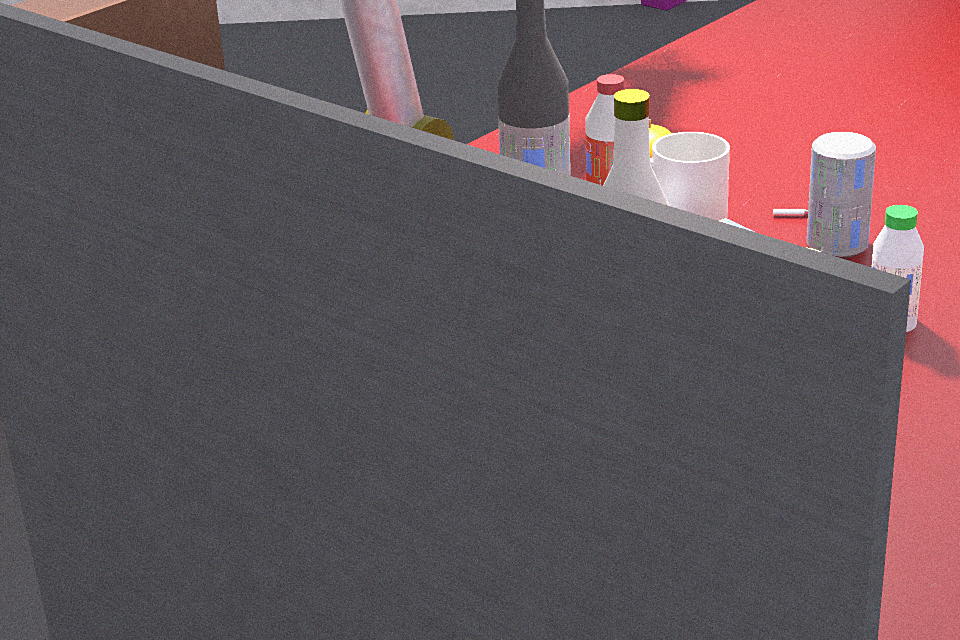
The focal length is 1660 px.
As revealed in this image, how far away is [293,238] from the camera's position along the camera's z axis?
1.232m

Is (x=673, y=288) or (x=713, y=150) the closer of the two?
(x=673, y=288)

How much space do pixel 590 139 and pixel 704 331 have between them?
896 mm

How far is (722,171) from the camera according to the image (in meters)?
1.821

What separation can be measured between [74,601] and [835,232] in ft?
2.922

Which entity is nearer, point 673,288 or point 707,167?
point 673,288

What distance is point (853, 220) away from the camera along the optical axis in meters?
1.760

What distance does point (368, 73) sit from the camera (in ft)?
5.784

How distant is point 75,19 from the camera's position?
293.9cm

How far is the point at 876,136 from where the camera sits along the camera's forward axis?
2063 millimetres

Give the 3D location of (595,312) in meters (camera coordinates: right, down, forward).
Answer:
(0.073, -0.005, 1.052)

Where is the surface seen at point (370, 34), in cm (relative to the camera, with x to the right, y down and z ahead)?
(-11.4, -29.7, 172.9)

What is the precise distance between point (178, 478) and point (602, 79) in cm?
68.0

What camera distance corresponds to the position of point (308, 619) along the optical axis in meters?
1.439

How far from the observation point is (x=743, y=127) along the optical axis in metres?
2.107

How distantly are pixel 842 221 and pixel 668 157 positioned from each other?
0.732ft

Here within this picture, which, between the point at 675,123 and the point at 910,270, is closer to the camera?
the point at 910,270
